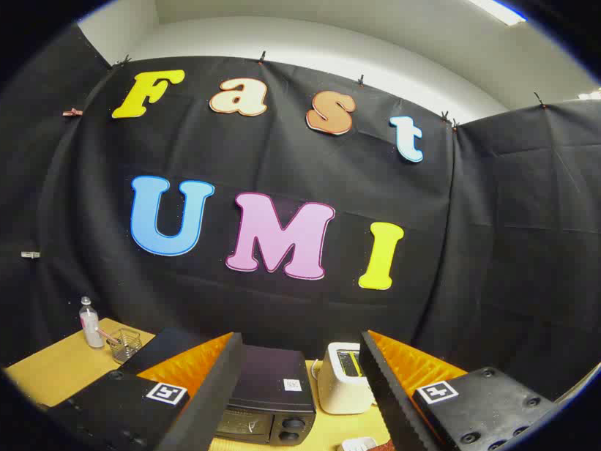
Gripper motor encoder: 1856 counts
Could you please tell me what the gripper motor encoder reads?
The gripper motor encoder reads 1856 counts.
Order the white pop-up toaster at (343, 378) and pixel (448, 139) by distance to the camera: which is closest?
The white pop-up toaster at (343, 378) is nearer.
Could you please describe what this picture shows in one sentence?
A gripper with orange fingers faces a table holding a bottle, a wire basket and some appliances, in front of a black curtain with colourful letters spelling "Fast UMI".
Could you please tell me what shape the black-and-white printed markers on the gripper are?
The printed markers are square.
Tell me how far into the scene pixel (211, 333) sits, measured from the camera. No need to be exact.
Somewhere near 768 mm.
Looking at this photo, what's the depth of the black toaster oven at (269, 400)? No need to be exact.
The black toaster oven at (269, 400) sits about 271 mm away.
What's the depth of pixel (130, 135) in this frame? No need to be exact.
Roughly 754 mm from the viewpoint.
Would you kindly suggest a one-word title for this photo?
Lettering
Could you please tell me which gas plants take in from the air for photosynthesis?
Carbon dioxide
